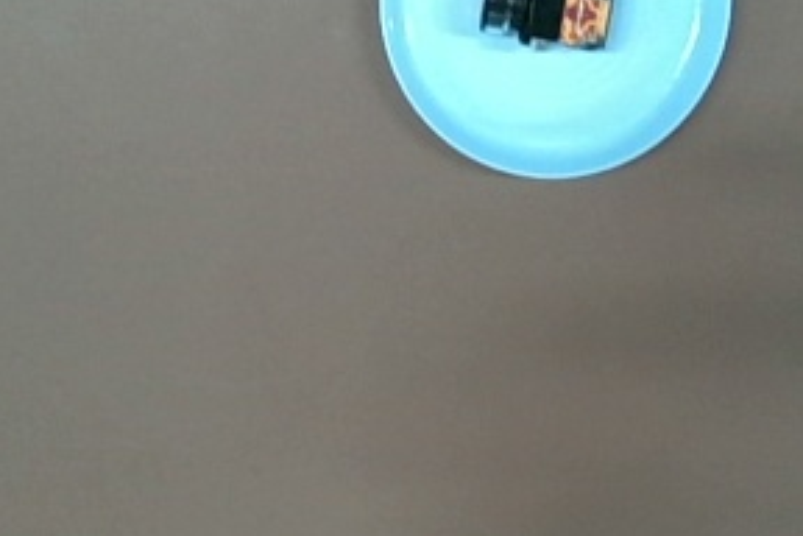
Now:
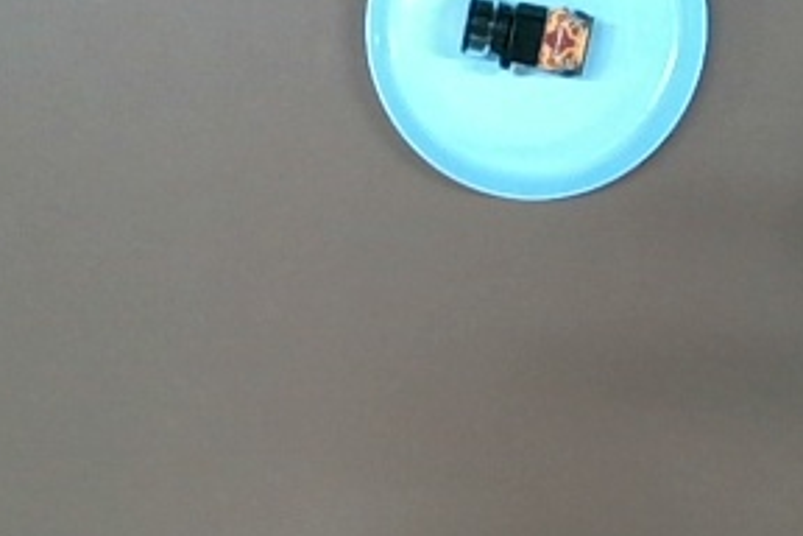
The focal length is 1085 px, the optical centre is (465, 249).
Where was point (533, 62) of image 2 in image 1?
[554, 37]
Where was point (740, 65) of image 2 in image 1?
[765, 29]
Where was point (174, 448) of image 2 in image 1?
[204, 445]
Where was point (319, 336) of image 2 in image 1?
[346, 326]
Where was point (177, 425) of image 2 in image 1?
[206, 423]
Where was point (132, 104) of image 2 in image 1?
[143, 99]
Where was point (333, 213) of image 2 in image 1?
[354, 200]
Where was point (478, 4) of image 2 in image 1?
out of view
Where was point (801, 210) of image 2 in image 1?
out of view
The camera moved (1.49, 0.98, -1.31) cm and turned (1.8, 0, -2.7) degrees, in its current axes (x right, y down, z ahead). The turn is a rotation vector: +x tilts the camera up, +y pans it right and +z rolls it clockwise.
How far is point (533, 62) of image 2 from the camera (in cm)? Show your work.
In image 1: (554, 37)
Lens distortion: small
With the camera's turn undone = (554, 37) rotated by (-1.8, 0, 2.7) degrees = (563, 77)
Shift in x = 563 − 533 = 30 px
Pixels from centre = 563 − 465 = 98 px
Depth = (focal length × move right − pixels from centre × move ahead) ÷ shift = (1085 × 1.49 − 98 × (-1.31)) ÷ 30 = (1616.65 − (-128.38)) ÷ 30 = 1745.03 ÷ 30 = 58.2 cm
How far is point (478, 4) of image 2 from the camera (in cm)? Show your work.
In image 1: out of view, so can't triangulate
Estimated depth ≈ 57.3 cm
